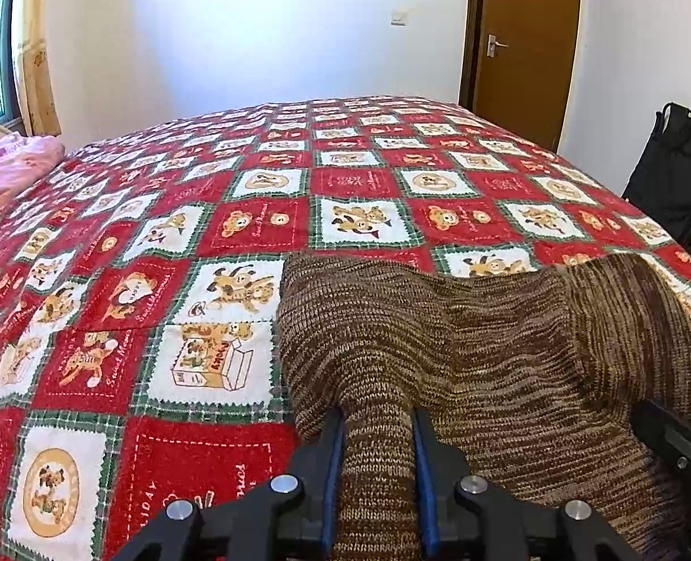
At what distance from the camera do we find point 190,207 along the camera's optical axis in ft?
1.13

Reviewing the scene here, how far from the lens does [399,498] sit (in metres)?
0.08

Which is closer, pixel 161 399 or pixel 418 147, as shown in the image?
pixel 161 399

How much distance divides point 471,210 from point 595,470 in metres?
0.28

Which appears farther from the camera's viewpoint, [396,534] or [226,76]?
[226,76]

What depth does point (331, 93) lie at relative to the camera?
1.91m

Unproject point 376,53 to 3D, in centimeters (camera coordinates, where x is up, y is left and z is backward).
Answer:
(140.0, -15.4, -179.2)

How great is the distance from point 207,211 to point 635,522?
0.40 meters

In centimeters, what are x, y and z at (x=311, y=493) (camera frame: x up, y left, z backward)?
(-4.7, 0.8, -6.8)

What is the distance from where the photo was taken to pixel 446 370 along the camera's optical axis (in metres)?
0.13

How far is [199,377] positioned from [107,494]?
83mm

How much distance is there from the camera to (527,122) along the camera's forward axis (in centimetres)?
204.2

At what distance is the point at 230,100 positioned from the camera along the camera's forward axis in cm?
180.7

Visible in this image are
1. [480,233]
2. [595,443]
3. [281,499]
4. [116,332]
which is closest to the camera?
[281,499]

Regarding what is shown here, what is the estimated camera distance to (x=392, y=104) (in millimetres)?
919

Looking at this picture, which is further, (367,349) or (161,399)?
(161,399)

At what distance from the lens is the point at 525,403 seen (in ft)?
0.40

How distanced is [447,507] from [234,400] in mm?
127

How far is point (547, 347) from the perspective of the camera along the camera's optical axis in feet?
0.45

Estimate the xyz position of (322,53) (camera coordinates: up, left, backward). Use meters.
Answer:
(1.362, 0.163, -1.750)

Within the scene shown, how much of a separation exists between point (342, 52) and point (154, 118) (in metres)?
1.18

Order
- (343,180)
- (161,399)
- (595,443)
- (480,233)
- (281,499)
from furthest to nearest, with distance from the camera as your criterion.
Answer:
(343,180) > (480,233) > (161,399) > (595,443) > (281,499)

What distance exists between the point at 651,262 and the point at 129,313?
48.9cm
